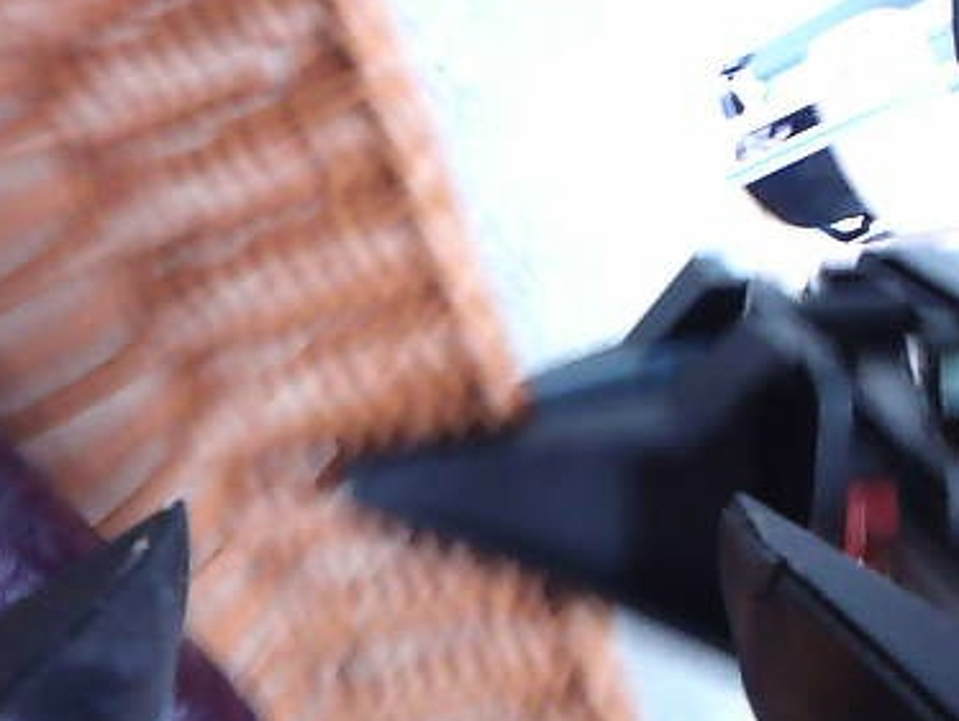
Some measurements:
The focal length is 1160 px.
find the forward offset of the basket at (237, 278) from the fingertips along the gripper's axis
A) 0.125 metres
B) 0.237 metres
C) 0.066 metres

A)

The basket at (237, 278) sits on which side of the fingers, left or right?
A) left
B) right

A)

